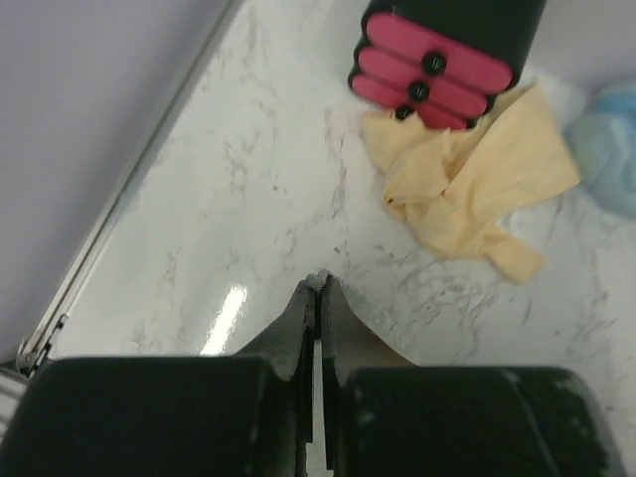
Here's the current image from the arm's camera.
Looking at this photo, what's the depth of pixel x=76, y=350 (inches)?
approximately 19.5 inches

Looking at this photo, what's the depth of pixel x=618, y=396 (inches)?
approximately 22.3 inches

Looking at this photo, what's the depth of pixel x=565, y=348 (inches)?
approximately 22.4 inches

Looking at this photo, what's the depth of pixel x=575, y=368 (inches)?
approximately 22.3 inches

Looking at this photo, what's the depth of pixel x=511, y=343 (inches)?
approximately 22.1 inches

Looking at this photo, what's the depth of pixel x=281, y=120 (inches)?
approximately 22.9 inches

